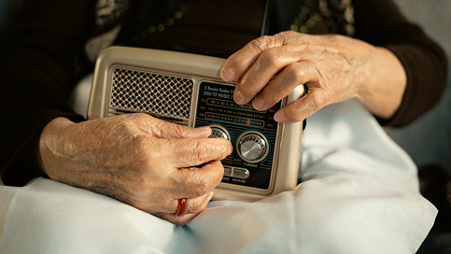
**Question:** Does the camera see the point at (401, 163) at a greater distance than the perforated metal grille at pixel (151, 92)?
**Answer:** yes

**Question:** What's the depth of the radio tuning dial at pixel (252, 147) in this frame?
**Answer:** In this image, the depth of the radio tuning dial at pixel (252, 147) is roughly 47.9 centimeters.

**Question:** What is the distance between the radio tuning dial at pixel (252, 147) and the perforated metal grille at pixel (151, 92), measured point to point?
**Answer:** A straight line from the radio tuning dial at pixel (252, 147) to the perforated metal grille at pixel (151, 92) would be 10.1 centimeters long.

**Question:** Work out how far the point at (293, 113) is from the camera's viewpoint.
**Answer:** The depth of the point at (293, 113) is 46.1 centimeters.

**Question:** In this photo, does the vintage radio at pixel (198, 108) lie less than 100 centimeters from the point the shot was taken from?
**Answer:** yes

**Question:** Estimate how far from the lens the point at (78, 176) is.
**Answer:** Measured from the camera, the point at (78, 176) is 46.2 centimeters away.

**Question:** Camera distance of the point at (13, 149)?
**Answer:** Looking through the camera, the point at (13, 149) is about 50.5 centimeters away.

